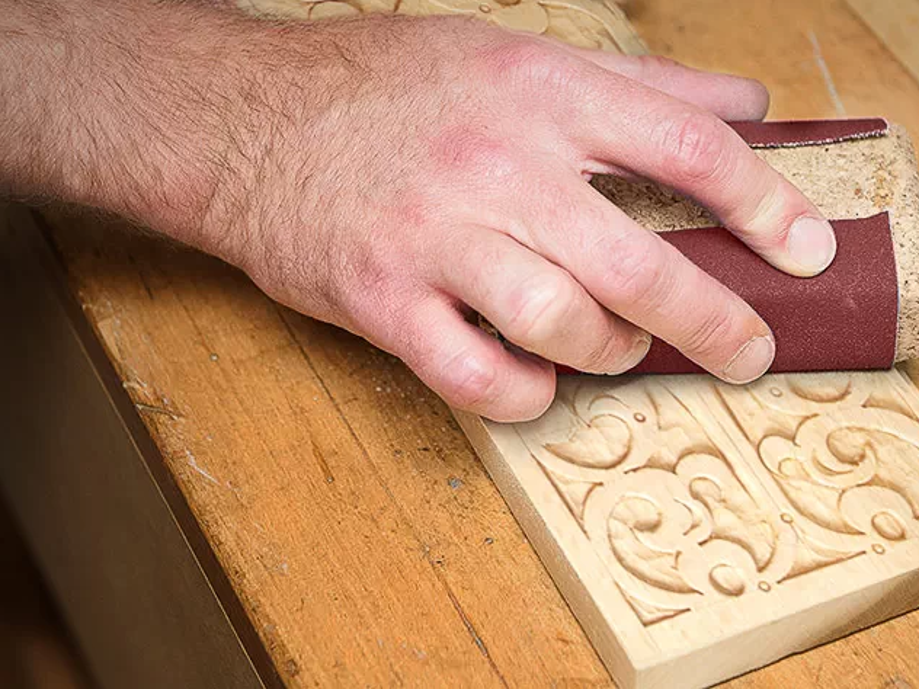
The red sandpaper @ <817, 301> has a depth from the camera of 52.5 cm.
